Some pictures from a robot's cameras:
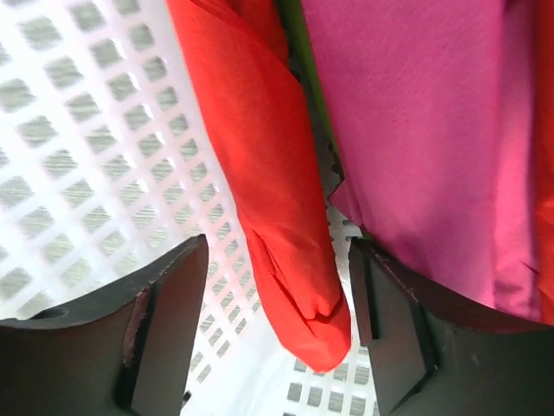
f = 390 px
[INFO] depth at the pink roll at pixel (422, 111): 9.3 centimetres
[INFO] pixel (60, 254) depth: 11.6 centimetres
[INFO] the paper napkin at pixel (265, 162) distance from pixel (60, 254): 6.8 centimetres
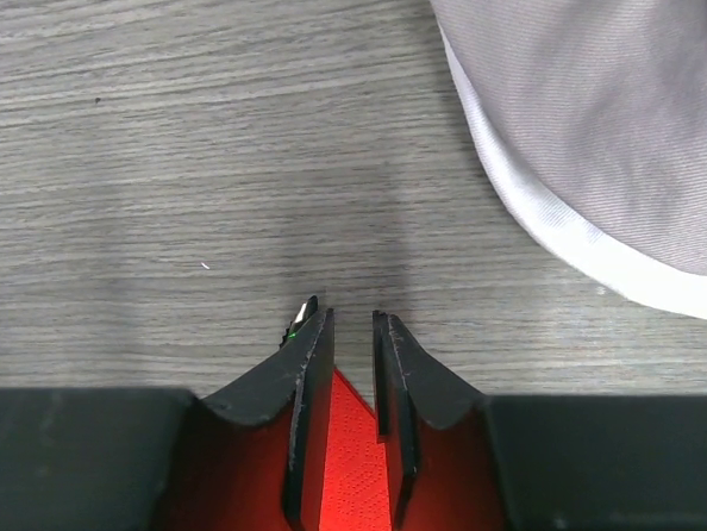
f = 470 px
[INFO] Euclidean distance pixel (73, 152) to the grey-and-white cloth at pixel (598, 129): 16.1 centimetres
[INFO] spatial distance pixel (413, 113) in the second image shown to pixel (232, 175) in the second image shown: 6.1 centimetres
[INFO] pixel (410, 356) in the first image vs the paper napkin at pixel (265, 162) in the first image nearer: Pixel (410, 356) in the first image
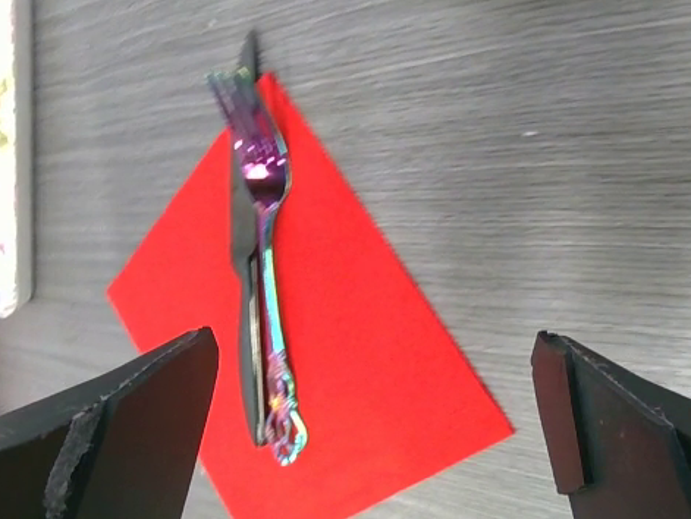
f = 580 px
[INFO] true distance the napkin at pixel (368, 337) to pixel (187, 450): 15.0 centimetres
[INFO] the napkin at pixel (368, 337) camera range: 27.2 centimetres
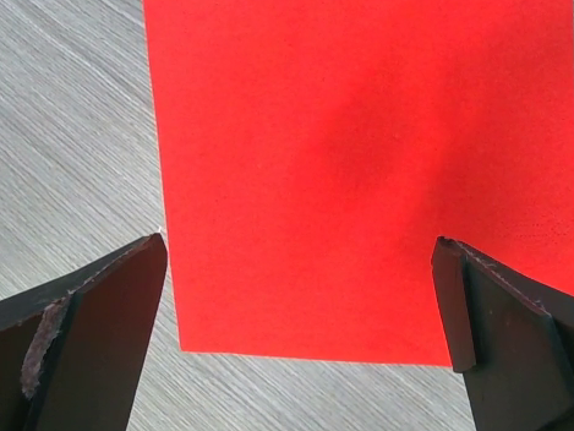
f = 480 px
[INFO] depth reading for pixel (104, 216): 28.4 centimetres
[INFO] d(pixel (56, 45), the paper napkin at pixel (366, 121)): 18.7 centimetres
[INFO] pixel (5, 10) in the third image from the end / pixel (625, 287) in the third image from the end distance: 20.9 centimetres
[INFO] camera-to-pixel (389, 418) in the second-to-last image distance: 27.3 centimetres
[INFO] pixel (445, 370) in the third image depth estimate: 25.1 centimetres
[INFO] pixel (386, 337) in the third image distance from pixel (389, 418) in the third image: 4.1 centimetres
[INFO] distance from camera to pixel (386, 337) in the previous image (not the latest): 26.7 centimetres
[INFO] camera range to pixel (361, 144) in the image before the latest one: 25.7 centimetres
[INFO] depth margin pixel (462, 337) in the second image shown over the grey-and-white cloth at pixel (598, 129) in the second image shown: 4.5 centimetres
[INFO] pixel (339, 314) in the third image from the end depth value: 15.5 centimetres
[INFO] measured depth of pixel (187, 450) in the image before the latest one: 13.0 centimetres
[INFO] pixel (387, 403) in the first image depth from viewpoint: 9.9 centimetres
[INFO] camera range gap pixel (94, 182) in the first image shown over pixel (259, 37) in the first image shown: 2.5 centimetres
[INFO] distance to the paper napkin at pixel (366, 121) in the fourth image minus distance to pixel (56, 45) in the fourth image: -5.6 centimetres
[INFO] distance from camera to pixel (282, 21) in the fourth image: 22.7 centimetres
